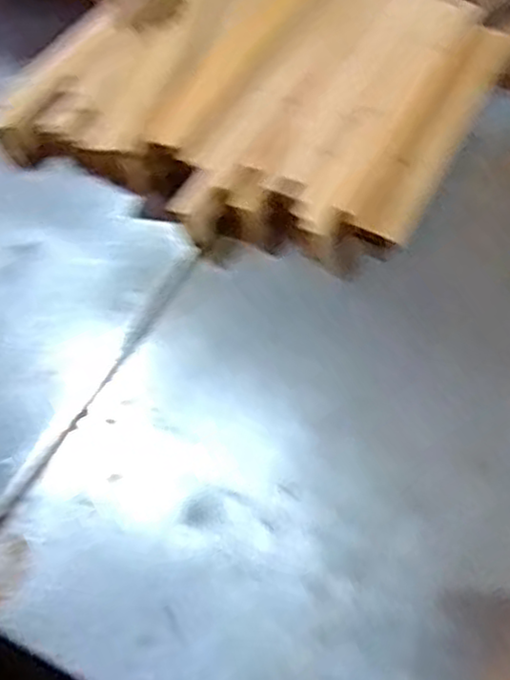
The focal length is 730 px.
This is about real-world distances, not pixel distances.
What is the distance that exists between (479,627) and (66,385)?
1.691 ft

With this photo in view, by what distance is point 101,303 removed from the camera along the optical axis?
3.162 ft

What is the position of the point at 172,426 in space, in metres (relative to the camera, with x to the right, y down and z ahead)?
(-0.088, 0.091, 0.868)

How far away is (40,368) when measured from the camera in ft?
3.045

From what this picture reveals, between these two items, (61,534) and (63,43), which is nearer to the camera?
(61,534)

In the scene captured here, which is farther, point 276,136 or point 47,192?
point 47,192

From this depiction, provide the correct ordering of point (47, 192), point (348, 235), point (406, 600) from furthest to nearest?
1. point (47, 192)
2. point (348, 235)
3. point (406, 600)

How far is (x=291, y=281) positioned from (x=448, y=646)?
0.434m

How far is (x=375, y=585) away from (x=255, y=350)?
29.1 cm

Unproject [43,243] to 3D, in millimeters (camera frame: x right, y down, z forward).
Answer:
(-279, -135, 1027)

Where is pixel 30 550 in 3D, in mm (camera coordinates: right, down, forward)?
(-219, 203, 827)

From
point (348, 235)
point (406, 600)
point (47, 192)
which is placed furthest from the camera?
point (47, 192)

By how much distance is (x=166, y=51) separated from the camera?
1054 millimetres

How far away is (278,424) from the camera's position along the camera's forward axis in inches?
33.52

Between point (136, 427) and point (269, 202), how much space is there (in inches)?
12.02

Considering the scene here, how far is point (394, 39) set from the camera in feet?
3.369

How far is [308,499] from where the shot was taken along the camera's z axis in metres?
0.809

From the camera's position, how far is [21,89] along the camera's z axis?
3.610 ft

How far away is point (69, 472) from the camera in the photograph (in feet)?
2.833

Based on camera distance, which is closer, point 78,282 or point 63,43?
point 78,282

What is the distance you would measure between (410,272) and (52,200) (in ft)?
1.665

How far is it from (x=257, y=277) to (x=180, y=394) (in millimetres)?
169

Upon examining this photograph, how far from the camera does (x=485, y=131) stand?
0.982 m
